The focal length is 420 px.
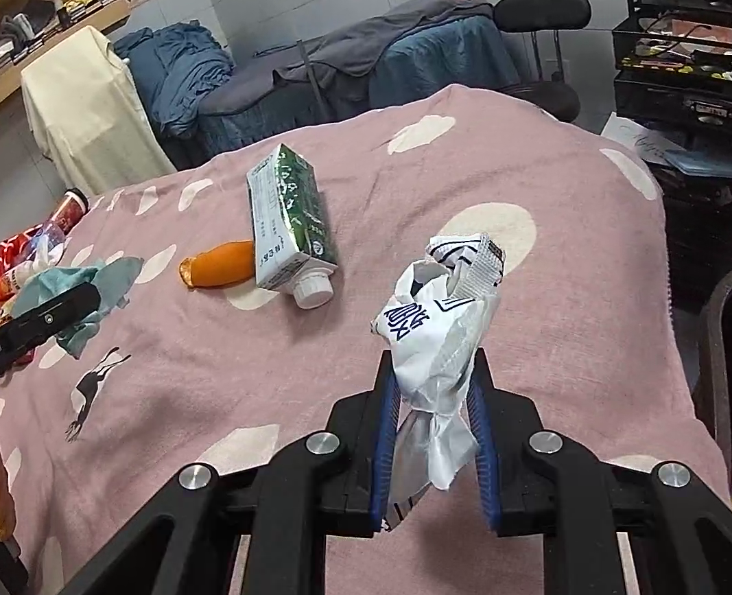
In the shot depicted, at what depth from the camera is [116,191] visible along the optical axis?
925 millimetres

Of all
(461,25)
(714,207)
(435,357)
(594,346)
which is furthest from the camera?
(461,25)

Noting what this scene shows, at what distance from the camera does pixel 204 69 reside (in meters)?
1.76

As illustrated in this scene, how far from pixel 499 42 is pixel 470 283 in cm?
125.5

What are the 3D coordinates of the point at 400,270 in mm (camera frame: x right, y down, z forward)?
(22, -17, 271)

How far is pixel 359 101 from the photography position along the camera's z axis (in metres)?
0.95

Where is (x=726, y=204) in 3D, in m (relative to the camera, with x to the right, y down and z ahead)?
(0.572, -0.140, 0.481)

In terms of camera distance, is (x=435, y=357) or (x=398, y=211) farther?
(x=398, y=211)

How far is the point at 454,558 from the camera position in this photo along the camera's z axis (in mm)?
125

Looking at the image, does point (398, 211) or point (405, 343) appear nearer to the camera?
point (405, 343)

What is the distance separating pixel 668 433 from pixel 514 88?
1.20 m

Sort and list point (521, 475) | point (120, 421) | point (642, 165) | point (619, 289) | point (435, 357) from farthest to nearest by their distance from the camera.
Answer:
1. point (642, 165)
2. point (120, 421)
3. point (619, 289)
4. point (435, 357)
5. point (521, 475)

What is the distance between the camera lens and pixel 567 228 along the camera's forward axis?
22.5 centimetres

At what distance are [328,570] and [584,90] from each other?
1.44m

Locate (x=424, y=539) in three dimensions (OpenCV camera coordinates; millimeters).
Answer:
(18, 88, 134)

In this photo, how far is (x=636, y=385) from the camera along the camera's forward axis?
17.2 cm

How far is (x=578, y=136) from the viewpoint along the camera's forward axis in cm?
31.6

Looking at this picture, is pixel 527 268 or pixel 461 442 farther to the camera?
pixel 527 268

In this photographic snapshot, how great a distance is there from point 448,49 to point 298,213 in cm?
91.1

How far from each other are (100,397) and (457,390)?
0.31 meters

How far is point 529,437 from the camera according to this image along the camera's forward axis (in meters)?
0.08

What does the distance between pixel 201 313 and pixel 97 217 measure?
75.1cm

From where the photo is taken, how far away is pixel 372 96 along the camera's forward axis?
0.94m
